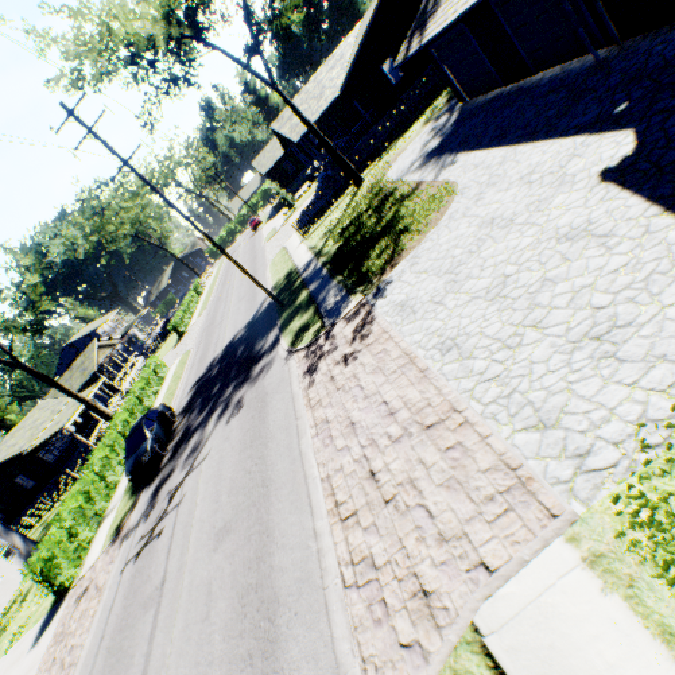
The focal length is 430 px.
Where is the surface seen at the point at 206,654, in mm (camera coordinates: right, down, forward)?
(-2477, 5977, 7600)

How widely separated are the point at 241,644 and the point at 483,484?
200 inches

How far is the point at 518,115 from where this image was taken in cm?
1540

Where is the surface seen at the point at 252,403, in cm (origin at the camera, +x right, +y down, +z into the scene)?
(-309, 240, 1511)

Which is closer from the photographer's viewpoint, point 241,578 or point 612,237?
point 612,237

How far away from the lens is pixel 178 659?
26.5ft

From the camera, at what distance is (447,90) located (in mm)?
27413

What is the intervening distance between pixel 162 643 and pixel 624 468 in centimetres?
965

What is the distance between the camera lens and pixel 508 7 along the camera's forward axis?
609 inches

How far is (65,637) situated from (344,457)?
1225 centimetres

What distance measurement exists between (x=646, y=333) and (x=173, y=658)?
10191 millimetres

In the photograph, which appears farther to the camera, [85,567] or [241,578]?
[85,567]

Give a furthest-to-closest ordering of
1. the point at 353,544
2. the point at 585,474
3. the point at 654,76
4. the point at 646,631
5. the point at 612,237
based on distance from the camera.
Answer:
1. the point at 654,76
2. the point at 612,237
3. the point at 353,544
4. the point at 585,474
5. the point at 646,631

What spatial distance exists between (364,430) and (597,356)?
14.3 feet

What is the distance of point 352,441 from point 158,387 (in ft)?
88.7

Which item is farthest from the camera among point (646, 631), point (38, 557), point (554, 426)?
point (38, 557)

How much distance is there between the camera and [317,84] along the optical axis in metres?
34.6

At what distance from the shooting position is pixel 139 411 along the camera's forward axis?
27859 millimetres

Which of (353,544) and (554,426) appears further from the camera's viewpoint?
(353,544)

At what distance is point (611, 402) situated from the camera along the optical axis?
566cm

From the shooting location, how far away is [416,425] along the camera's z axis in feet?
26.0

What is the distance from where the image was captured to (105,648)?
10.5 meters

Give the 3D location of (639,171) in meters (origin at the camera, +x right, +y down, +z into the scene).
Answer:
(5.46, -2.99, 8.55)
